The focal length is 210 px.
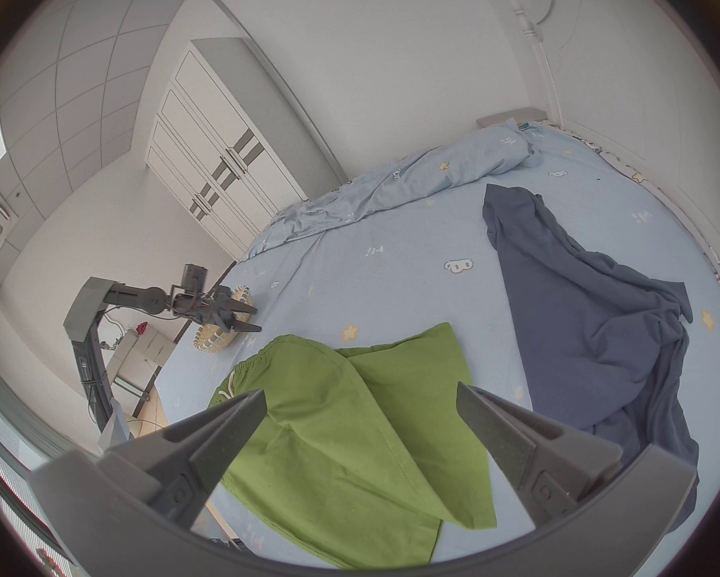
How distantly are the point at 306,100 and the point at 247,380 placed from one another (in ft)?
6.173

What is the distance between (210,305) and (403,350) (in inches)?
16.36

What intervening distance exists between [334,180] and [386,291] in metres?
1.577

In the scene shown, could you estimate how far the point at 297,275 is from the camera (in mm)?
669

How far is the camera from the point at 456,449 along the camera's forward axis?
0.594ft

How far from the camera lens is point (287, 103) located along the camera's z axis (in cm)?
126.2

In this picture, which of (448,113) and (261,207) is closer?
(448,113)

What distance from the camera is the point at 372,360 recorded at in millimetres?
298

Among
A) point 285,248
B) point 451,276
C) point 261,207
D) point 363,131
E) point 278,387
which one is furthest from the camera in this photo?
point 261,207

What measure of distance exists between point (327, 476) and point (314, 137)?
1.979 m

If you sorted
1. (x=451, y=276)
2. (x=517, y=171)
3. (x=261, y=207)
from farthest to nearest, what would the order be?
1. (x=261, y=207)
2. (x=517, y=171)
3. (x=451, y=276)

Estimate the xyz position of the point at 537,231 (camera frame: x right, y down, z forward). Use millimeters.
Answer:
(303, -97, 281)

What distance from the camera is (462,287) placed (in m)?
0.329

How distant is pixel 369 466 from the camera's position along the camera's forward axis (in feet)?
0.602

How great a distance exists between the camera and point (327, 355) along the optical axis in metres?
0.329

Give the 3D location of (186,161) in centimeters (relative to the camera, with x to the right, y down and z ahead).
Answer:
(-155.2, -114.3, 133.8)

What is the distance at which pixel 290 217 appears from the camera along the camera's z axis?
3.390 ft

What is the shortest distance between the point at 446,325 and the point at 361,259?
308 mm

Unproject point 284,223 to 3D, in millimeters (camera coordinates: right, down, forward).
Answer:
(-389, -337, 1013)

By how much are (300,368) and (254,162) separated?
5.033ft

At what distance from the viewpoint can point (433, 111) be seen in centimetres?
110.8

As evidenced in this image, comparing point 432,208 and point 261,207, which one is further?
point 261,207

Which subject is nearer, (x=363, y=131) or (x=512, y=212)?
(x=512, y=212)
